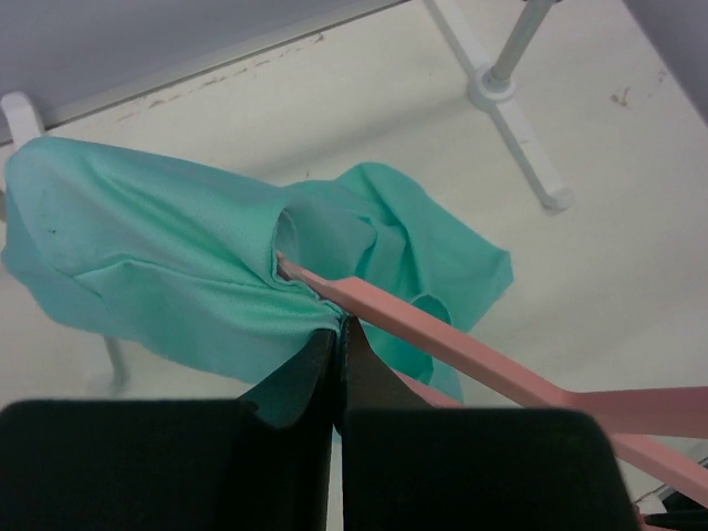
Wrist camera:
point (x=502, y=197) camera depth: 55.8 centimeters
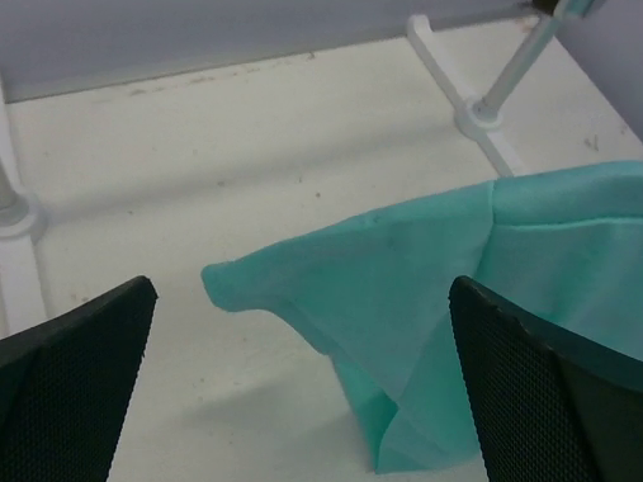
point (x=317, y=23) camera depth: 66.6 centimeters
